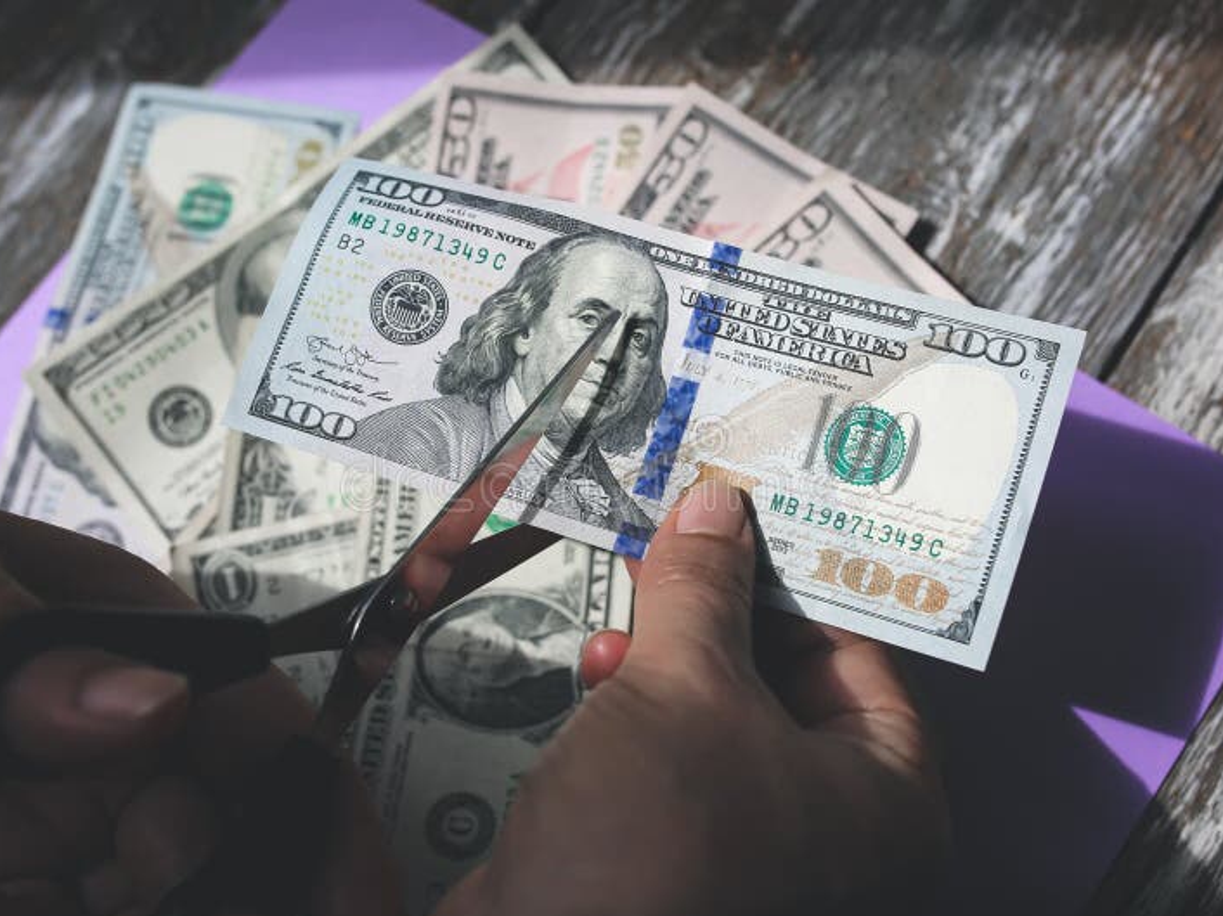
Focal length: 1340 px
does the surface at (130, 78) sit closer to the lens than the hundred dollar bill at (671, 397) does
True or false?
false
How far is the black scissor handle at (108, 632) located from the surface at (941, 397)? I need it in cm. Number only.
15.8
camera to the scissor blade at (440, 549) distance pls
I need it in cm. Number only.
25.1
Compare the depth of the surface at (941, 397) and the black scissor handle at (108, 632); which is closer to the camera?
black scissor handle at (108, 632)
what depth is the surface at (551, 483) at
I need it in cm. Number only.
26.9
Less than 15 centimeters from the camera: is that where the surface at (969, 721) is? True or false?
false
